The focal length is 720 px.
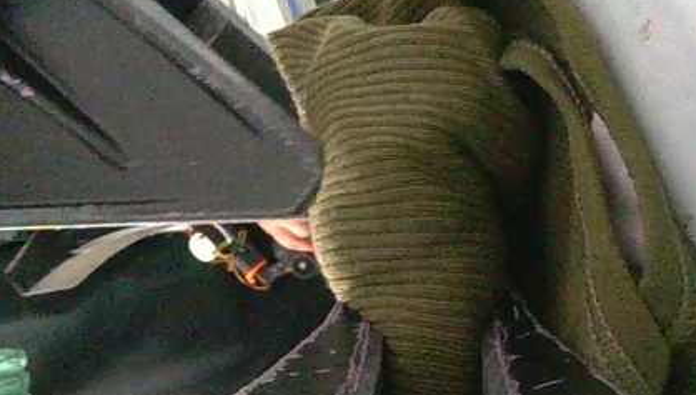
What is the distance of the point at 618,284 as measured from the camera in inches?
3.67

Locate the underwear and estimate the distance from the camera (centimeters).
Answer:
(447, 127), 10.6 centimeters

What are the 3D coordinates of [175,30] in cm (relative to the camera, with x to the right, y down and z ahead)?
(-2.8, -2.8, 12.4)

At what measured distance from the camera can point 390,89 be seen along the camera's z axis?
11.2 cm

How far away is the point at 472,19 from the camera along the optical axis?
0.112 metres

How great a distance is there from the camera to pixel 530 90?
11.1cm

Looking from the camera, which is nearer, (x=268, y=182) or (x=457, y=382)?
(x=457, y=382)

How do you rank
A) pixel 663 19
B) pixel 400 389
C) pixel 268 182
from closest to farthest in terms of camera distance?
pixel 663 19 → pixel 400 389 → pixel 268 182

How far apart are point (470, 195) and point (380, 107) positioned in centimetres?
2.0

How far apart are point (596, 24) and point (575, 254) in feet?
0.108

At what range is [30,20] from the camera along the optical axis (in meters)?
0.134

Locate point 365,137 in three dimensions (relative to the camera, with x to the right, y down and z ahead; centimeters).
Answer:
(0.3, -0.9, 11.1)

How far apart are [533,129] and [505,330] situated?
0.031 meters

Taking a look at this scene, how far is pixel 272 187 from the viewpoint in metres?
0.121

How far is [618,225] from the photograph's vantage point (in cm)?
10.1

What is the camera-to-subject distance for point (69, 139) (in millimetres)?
132

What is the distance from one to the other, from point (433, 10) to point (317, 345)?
0.186ft
